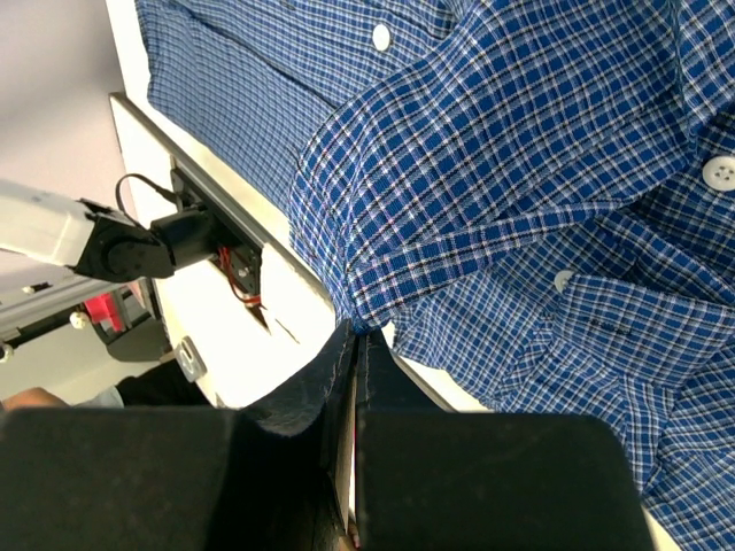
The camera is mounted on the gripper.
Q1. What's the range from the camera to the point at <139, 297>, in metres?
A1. 1.109

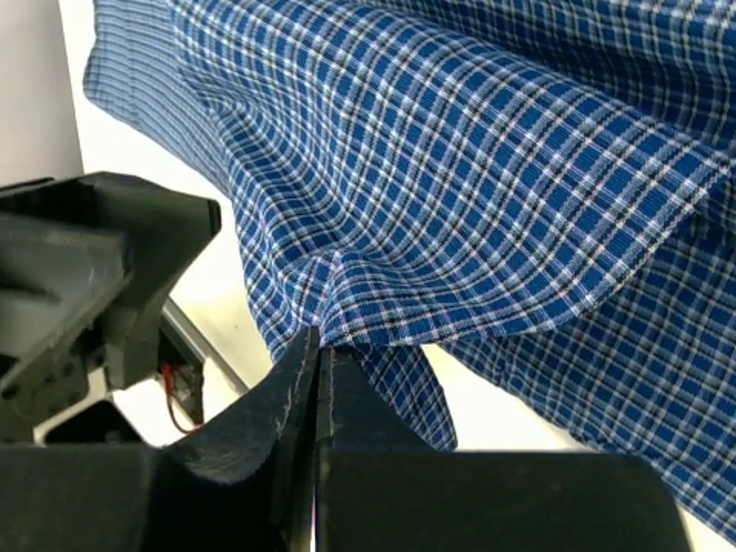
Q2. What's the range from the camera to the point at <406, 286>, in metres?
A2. 0.153

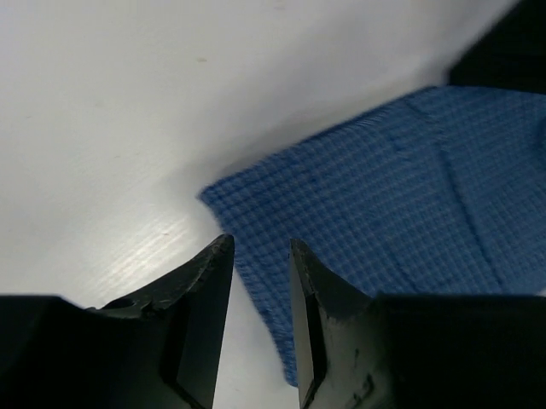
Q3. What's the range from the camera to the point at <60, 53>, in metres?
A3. 0.260

